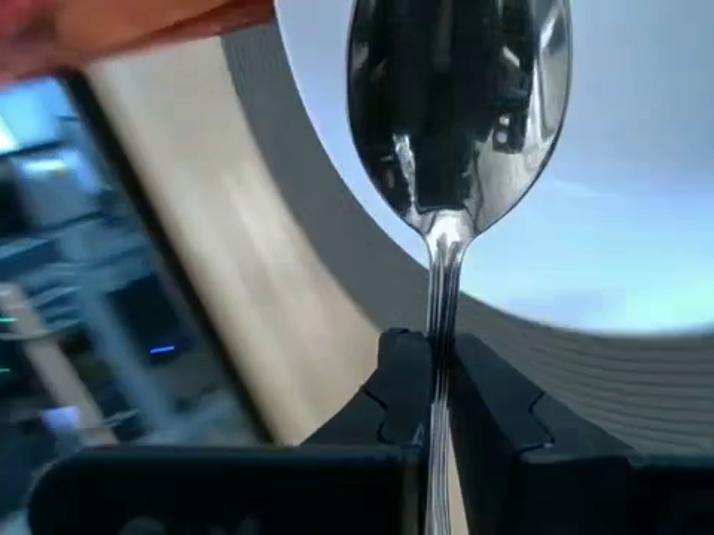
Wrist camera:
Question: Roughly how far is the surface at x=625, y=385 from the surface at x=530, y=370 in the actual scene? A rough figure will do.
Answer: 2 inches

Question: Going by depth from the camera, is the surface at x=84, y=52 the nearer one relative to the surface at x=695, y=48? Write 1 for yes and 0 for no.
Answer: 0

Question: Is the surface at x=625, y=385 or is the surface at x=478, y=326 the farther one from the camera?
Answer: The surface at x=478, y=326

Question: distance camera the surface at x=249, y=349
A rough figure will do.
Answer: 18 inches

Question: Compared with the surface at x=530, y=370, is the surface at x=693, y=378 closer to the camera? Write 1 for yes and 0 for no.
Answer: 1

